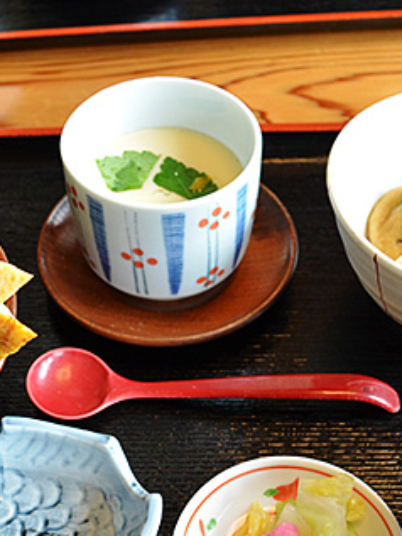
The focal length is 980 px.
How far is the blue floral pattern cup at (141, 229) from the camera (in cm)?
45.0
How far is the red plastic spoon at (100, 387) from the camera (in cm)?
44.6
